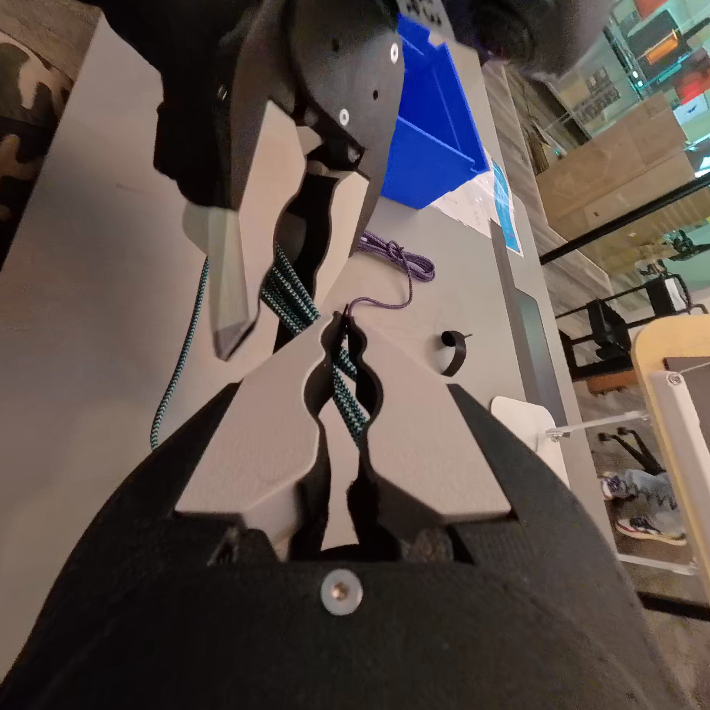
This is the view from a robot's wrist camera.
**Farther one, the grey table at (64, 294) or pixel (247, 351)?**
Pixel (247, 351)

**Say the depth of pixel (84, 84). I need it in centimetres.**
25.4 centimetres

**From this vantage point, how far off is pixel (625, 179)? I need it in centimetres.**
270.9 centimetres

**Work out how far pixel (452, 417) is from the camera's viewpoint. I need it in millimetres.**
85 millimetres

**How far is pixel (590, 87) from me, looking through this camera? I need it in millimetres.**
4342 millimetres

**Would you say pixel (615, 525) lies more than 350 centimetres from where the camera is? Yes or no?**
No

